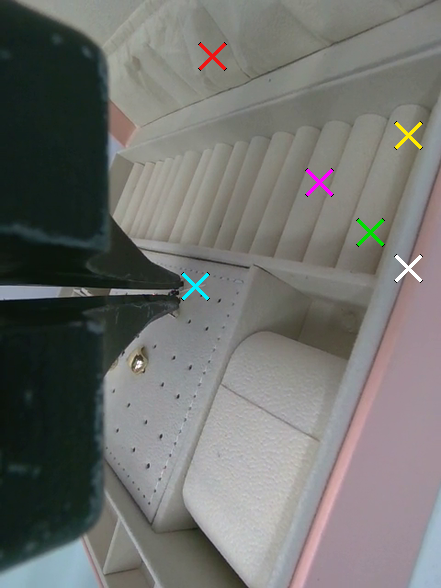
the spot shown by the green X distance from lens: 10.8 centimetres
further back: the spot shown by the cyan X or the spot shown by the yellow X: the spot shown by the cyan X
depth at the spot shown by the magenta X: 13.1 centimetres
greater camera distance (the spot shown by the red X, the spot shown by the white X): the spot shown by the red X
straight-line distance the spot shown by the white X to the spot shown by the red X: 13.2 centimetres
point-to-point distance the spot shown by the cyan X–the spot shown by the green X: 7.4 centimetres
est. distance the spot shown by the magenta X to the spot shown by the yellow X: 3.1 centimetres
